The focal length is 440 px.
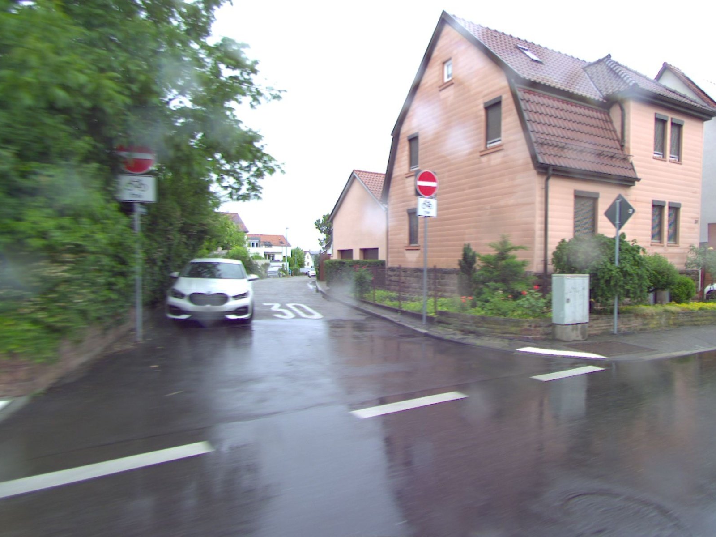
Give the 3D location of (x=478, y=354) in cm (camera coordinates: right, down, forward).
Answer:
(261, 178, 931)

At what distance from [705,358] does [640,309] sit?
6.67m

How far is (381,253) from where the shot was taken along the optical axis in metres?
23.5

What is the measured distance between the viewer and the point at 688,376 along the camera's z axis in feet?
45.7

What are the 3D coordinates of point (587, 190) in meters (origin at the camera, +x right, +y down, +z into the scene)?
(6.87, -2.24, 12.74)

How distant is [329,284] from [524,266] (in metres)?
10.2

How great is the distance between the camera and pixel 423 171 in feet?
34.1

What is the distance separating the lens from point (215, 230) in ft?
45.4

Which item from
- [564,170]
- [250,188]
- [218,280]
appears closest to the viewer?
[218,280]

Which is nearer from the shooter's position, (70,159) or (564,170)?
(70,159)

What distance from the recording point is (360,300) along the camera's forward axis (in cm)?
1448

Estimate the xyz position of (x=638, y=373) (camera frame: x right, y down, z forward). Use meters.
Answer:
(6.71, 2.42, 10.08)

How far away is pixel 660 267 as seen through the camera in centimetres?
1169

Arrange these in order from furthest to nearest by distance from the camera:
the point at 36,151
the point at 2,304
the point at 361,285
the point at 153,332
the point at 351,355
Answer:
1. the point at 351,355
2. the point at 361,285
3. the point at 153,332
4. the point at 36,151
5. the point at 2,304

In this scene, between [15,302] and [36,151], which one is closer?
[15,302]

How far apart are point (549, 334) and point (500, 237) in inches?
116

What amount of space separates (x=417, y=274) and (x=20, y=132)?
13001 mm

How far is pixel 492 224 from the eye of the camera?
13.2 meters

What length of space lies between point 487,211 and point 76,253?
35.4 feet

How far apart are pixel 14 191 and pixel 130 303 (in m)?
4.08

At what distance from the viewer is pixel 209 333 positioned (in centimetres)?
947

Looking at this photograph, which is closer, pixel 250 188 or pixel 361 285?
pixel 250 188

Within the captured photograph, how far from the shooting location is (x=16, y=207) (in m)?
5.40
